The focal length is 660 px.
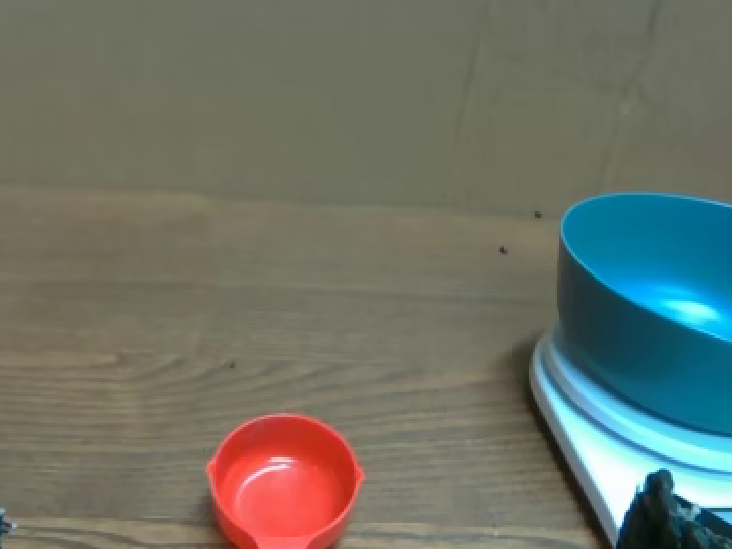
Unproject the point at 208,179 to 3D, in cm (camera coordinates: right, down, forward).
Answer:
(-14.5, -8.6, 59.8)

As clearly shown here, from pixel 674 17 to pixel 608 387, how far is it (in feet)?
1.25

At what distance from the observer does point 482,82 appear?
582 millimetres

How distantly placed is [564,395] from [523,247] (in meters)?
0.24

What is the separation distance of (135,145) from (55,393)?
29.0cm

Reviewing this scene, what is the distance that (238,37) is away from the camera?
0.54m

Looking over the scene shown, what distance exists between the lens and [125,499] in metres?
0.29

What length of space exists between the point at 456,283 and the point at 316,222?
0.14m

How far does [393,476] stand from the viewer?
0.33 meters

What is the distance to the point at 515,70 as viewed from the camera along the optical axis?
0.58 m

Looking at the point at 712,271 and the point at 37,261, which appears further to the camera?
the point at 37,261

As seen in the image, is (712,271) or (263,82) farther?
(263,82)

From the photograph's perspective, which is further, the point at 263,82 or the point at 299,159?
the point at 299,159

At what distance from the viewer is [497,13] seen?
0.55 m

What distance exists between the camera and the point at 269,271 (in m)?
0.49

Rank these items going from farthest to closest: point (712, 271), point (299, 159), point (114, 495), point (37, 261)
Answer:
point (299, 159) → point (37, 261) → point (712, 271) → point (114, 495)

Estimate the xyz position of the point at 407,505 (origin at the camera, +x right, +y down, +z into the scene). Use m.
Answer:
(0.019, 0.110, 0.313)

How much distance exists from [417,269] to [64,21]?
347mm

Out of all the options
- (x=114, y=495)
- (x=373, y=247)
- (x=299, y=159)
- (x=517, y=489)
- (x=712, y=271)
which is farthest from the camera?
(x=299, y=159)

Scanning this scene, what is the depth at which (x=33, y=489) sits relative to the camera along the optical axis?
0.955ft

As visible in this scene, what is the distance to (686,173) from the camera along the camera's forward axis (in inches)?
25.49

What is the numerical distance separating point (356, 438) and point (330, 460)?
0.05 meters

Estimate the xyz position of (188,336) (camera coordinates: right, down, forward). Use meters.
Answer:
(-0.112, 0.039, 0.408)
